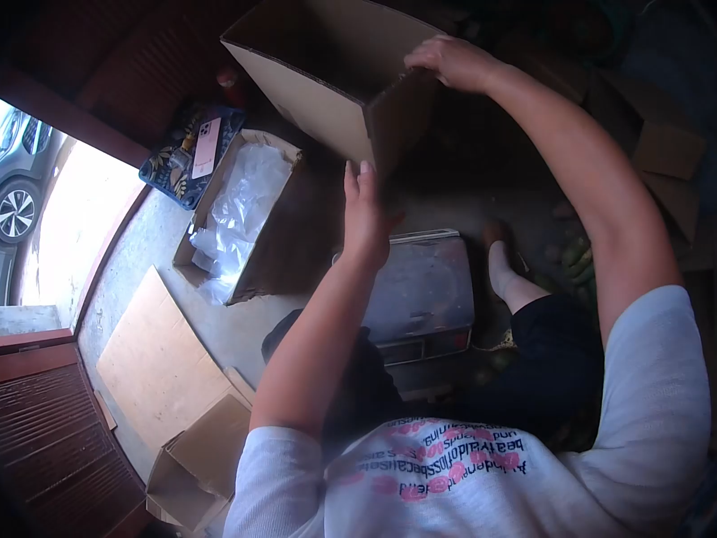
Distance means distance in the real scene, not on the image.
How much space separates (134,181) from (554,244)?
1.484 meters

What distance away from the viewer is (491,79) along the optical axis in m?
0.219

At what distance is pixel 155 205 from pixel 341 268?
3.005 ft

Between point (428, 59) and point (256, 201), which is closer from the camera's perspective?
point (428, 59)

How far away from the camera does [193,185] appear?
0.574m

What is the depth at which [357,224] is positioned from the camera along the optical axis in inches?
11.71

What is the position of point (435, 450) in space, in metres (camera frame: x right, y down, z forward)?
(0.079, 0.194, 0.239)

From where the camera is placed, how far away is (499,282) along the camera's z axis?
0.624 m

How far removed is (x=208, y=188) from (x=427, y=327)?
23.53 inches

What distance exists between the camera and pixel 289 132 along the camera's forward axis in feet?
2.595

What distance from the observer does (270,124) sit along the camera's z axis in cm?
76.4

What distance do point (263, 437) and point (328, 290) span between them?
16.9 cm

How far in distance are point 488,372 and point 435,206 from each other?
489 millimetres

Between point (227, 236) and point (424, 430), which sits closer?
point (424, 430)

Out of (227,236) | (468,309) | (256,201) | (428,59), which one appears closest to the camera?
(428,59)

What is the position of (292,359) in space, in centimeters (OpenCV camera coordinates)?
(-6.8, 9.3, 26.8)

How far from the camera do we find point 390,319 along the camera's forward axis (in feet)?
2.081

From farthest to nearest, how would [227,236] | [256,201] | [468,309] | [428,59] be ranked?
[468,309] > [227,236] > [256,201] > [428,59]

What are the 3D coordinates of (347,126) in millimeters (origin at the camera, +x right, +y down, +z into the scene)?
(-27, -296, 523)

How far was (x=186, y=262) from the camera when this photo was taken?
21.07 inches

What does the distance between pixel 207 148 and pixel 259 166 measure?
0.191 meters

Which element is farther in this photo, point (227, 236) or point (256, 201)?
point (227, 236)

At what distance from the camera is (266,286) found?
27.31 inches
